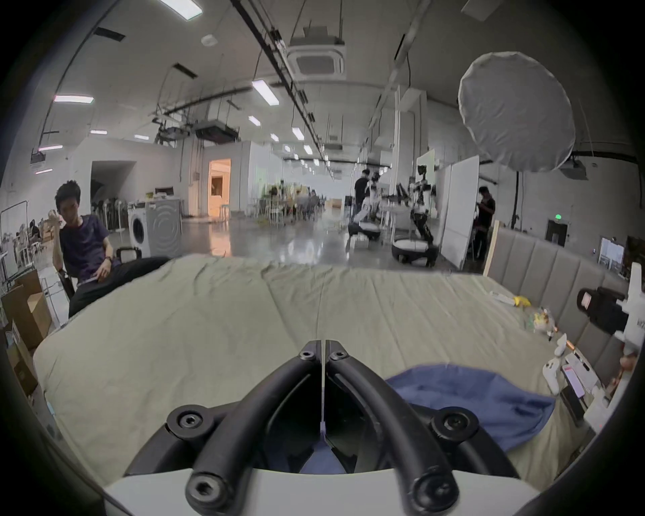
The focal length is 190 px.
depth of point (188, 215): 19 ft
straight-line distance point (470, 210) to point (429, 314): 8 ft
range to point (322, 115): 20 ft
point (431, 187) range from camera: 7 ft
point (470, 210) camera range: 7 ft
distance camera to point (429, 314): 2 ft
